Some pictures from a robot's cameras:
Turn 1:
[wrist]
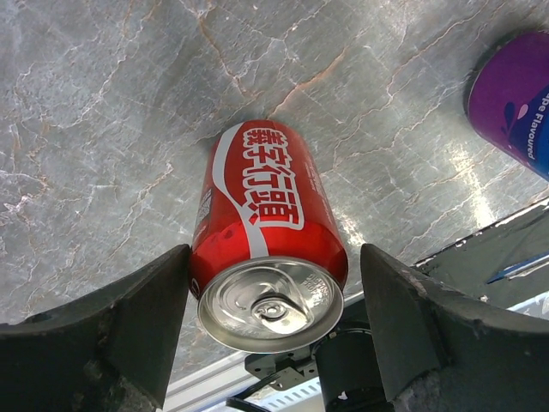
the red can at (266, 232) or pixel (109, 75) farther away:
Pixel (109, 75).
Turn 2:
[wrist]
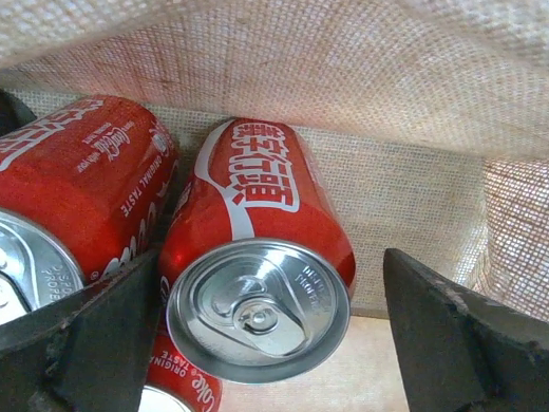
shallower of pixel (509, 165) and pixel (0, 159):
Pixel (0, 159).
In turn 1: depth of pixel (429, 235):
10 inches.
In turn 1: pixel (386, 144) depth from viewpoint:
9 inches.
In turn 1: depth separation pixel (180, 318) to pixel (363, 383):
5 inches.
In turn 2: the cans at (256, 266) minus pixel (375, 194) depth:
-5 inches.
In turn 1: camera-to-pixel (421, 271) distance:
11 inches.
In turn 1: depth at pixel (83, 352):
3 inches.
